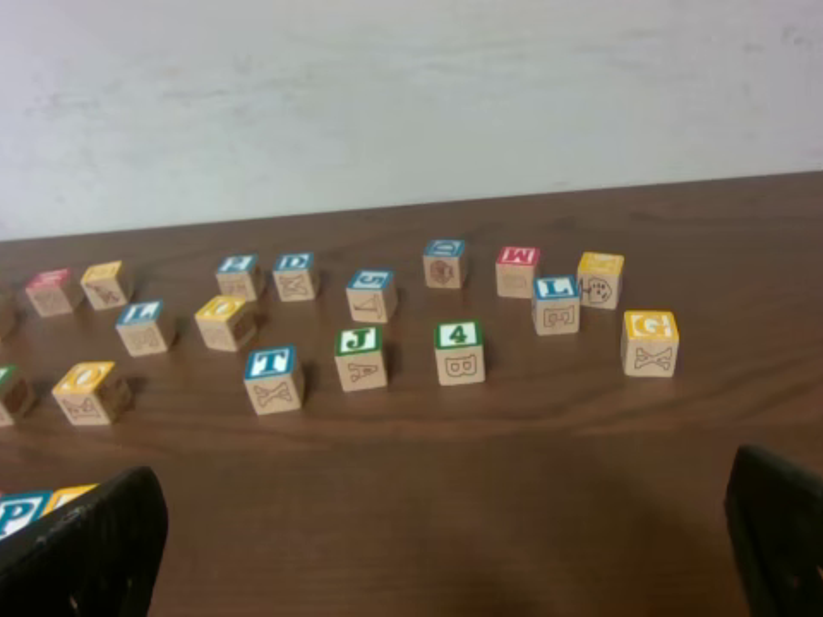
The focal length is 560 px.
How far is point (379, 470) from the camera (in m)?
0.313
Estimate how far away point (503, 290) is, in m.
0.443
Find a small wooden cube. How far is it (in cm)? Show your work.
Pixel: (652, 336)
Endpoints: (649, 311), (649, 376)
Apparent size = 376 - 311 = 65 px
True size ≈ 4.1 cm
Distance from the camera = focal length · true size / apparent size = 560 · 4.1 / 65 = 35.3 cm
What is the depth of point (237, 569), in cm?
27.0
